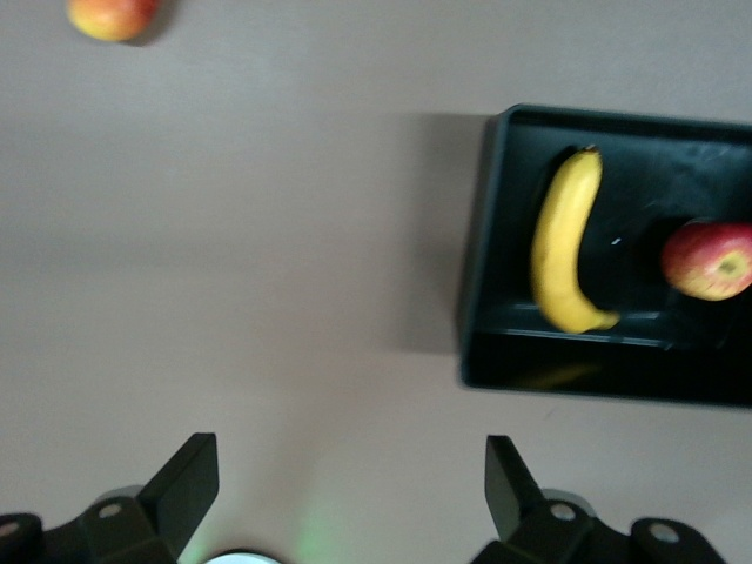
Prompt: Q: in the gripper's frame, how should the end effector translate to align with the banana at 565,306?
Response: Adjust 0.193 metres to the right and 0.019 metres up.

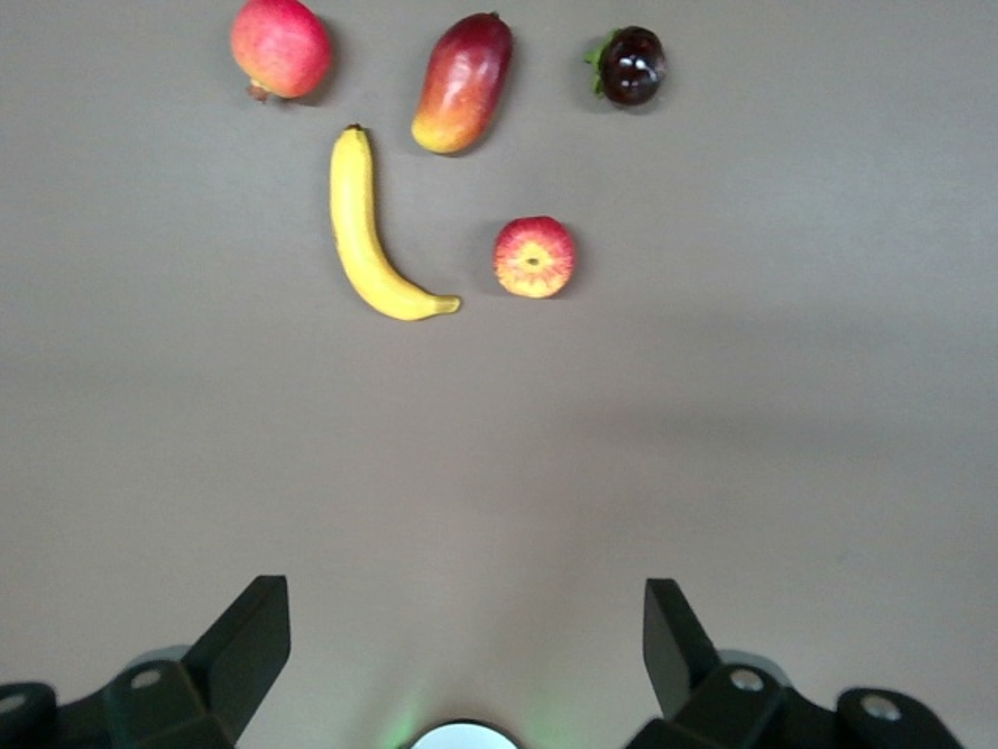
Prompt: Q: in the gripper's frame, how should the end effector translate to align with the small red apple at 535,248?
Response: Adjust 0.037 metres to the right and 0.145 metres up.

